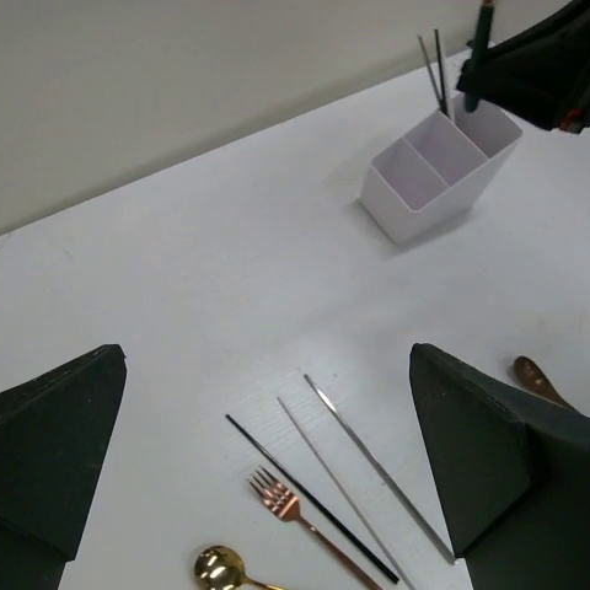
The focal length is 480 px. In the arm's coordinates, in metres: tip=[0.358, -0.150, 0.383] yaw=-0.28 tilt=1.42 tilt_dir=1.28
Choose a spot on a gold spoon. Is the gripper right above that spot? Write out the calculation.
Gold spoon: pixel (220, 570)
Going straight down, the gripper lands at: (247, 508)
Gap right in the picture ≈ -0.023 m
Gap up in the picture ≈ -0.054 m
Picture right, in the arm's axes = (cos(yaw), sin(yaw)) = (cos(-0.28), sin(-0.28)) = (0.961, -0.276)
Picture up, in the arm's axes = (-sin(yaw), cos(yaw)) = (0.276, 0.961)
Move = gap right · picture right + gap up · picture up = -0.023 · (0.961, -0.276) + (-0.054) · (0.276, 0.961) = (-0.037, -0.046) m
Target = tip + move = (0.358, -0.150) + (-0.037, -0.046) = (0.321, -0.196) m
Distance to move = √((-0.037)² + (-0.046)²) = 0.059 m
Lined up (within 0.02 m)? 0.059 ≥ 0.02, so no
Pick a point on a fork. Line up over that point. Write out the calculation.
Fork: pixel (274, 494)
Going straight down, the gripper lands at: (247, 508)
Gap right in the picture ≈ 0.026 m
Gap up in the picture ≈ 0.013 m
Picture right, in the arm's axes = (cos(yaw), sin(yaw)) = (cos(-0.28), sin(-0.28)) = (0.961, -0.276)
Picture up, in the arm's axes = (-sin(yaw), cos(yaw)) = (0.276, 0.961)
Move = gap right · picture right + gap up · picture up = 0.026 · (0.961, -0.276) + 0.013 · (0.276, 0.961) = (0.029, 0.005) m
Target = tip + move = (0.358, -0.150) + (0.029, 0.005) = (0.387, -0.145) m
Distance to move = √(0.029² + 0.005²) = 0.029 m
Lined up already (within 0.02 m)? 0.029 ≥ 0.02, so no
